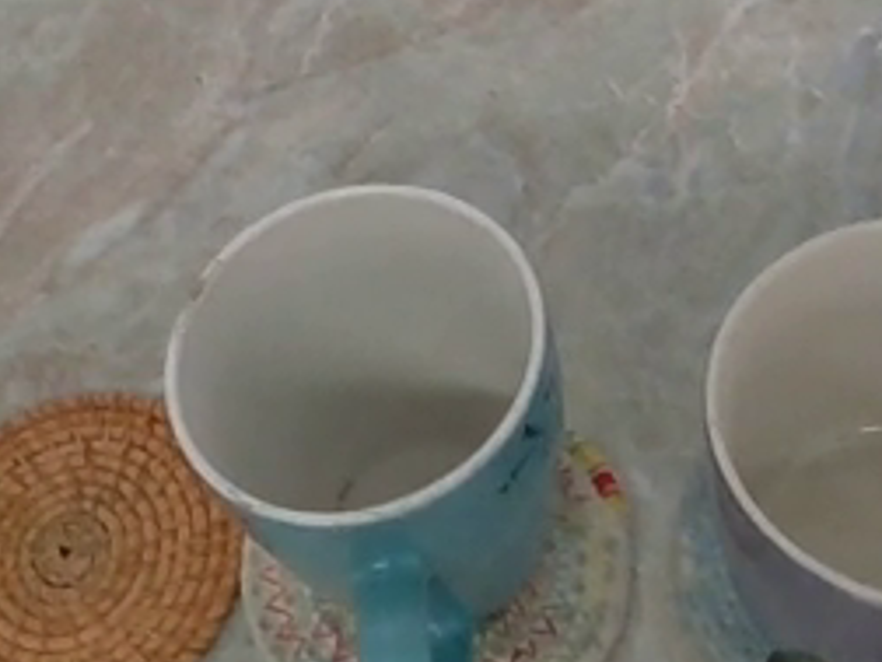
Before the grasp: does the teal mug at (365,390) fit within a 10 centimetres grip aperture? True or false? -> True
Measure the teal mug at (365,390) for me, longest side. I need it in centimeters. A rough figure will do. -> 11 centimetres
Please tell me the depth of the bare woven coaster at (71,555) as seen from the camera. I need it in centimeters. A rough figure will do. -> 40 centimetres
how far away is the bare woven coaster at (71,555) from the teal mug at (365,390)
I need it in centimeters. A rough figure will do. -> 11 centimetres
